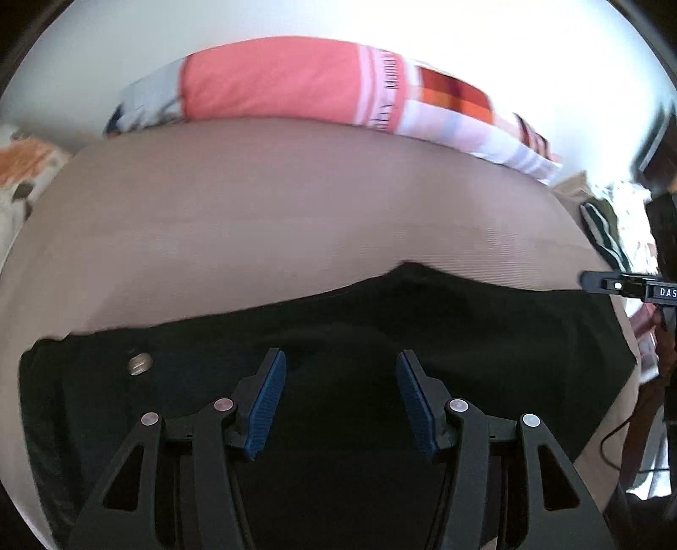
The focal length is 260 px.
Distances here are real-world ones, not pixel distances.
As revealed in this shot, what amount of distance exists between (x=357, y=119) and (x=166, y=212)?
32.5cm

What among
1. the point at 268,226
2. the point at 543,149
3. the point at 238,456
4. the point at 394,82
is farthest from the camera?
the point at 543,149

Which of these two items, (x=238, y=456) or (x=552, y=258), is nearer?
(x=238, y=456)

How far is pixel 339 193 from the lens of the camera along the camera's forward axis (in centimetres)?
26.8

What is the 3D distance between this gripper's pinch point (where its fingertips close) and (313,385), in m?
0.024

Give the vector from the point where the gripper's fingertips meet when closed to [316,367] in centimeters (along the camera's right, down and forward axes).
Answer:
(-1.3, 1.1, 1.0)

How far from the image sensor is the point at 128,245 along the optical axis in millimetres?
177

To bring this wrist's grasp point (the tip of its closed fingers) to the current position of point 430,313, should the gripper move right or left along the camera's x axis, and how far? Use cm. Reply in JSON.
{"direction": "right", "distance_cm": 6.7}

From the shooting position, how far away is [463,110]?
1.148 ft

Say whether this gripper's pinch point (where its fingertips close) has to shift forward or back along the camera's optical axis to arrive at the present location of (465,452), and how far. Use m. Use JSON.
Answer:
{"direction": "back", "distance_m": 0.077}

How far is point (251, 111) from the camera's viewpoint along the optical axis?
0.334 meters

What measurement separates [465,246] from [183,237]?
0.934 ft

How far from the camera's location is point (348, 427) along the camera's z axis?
12.2cm

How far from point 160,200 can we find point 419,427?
0.940 ft

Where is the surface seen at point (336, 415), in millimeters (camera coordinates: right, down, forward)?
(-1, 68, 125)

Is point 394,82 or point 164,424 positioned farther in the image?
point 394,82

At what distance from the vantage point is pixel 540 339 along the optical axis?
18.5cm

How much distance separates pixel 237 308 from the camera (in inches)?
6.77

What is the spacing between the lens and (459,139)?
0.407 meters

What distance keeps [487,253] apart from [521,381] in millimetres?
165

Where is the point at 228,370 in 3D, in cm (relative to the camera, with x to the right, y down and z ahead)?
(-6.2, 4.7, 13.0)

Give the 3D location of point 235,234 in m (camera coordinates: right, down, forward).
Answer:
(-0.089, -0.044, 0.208)

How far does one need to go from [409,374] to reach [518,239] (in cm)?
33.4

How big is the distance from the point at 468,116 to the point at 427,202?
24.8 cm

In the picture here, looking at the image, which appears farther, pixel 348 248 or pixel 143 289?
pixel 348 248

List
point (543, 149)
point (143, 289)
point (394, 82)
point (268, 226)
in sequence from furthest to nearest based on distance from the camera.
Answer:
point (543, 149) → point (394, 82) → point (268, 226) → point (143, 289)

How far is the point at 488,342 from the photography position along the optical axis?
0.175 metres
